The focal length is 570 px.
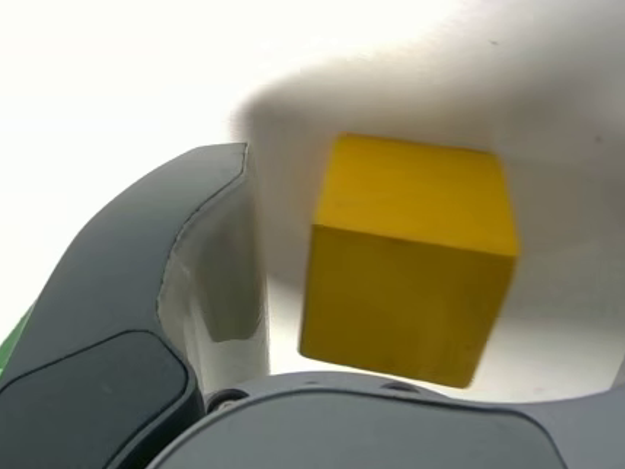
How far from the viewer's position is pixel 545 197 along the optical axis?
0.487 feet

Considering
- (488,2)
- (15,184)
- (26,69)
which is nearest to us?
(488,2)

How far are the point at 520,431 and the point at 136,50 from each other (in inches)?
4.82

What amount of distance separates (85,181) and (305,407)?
5.15 inches

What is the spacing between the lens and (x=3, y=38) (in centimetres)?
14.2

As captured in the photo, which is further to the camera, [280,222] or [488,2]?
[280,222]

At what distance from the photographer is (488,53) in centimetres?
12.8

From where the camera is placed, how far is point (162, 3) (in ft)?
0.43

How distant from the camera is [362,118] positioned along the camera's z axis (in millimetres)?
142

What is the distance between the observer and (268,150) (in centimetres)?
15.1

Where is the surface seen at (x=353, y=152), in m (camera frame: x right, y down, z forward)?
(0.010, -0.020, 0.138)

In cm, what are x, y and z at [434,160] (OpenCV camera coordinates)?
(2.9, -1.8, 13.8)

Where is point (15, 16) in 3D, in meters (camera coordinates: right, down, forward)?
(-0.077, -0.057, 0.138)

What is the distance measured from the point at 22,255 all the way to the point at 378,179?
134 mm

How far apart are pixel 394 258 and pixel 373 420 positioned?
5.9 cm

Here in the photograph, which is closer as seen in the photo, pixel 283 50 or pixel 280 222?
pixel 283 50

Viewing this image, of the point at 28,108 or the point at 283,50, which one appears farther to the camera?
the point at 28,108

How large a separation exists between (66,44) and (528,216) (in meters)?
0.13

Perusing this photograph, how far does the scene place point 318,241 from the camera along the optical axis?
4.60 inches

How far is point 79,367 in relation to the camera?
6.9 centimetres

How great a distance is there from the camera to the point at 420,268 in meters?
0.12

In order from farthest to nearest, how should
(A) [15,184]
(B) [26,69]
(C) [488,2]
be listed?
(A) [15,184] → (B) [26,69] → (C) [488,2]

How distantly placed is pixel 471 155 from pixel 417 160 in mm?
14
